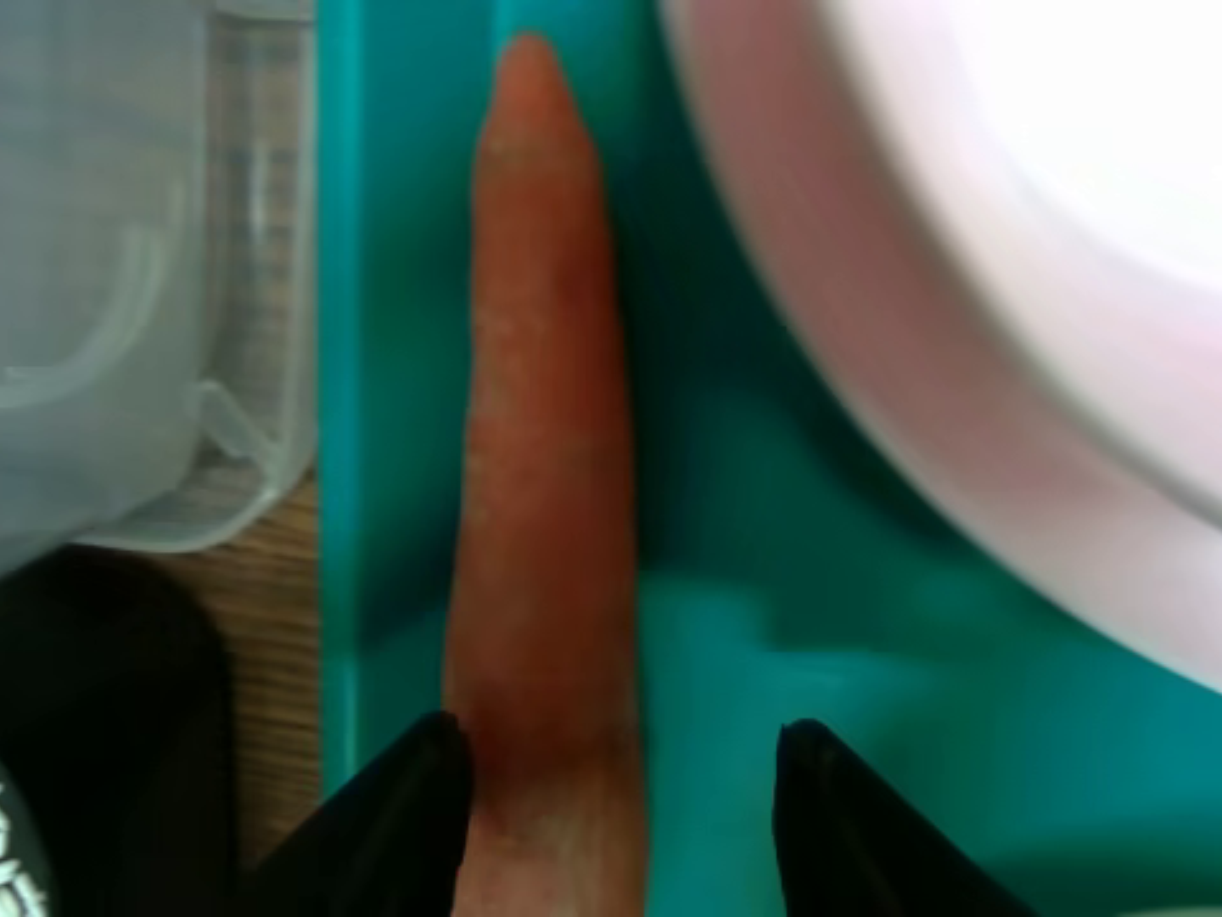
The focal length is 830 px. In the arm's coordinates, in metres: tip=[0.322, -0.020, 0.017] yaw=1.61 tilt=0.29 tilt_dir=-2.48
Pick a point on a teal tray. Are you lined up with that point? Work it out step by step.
Teal tray: at (1129, 793)
Going straight down, the gripper lands at: (620, 747)
Gap right in the picture ≈ 0.064 m
Gap up in the picture ≈ -0.012 m
Picture right, in the arm's axes = (cos(yaw), sin(yaw)) = (cos(1.61), sin(1.61)) = (-0.039, 0.999)
Picture up, in the arm's axes = (-sin(yaw), cos(yaw)) = (-0.999, -0.039)
Move = gap right × picture right + gap up × picture up = 0.064 × (-0.039, 0.999) + (-0.012) × (-0.999, -0.039) = (0.009, 0.064) m
Target = tip + move = (0.322, -0.020) + (0.009, 0.064) = (0.331, 0.044) m
Length of the move = √(0.009² + 0.064²) = 0.065 m
Lined up (within 0.02 m)? 0.065 ≥ 0.02, so no
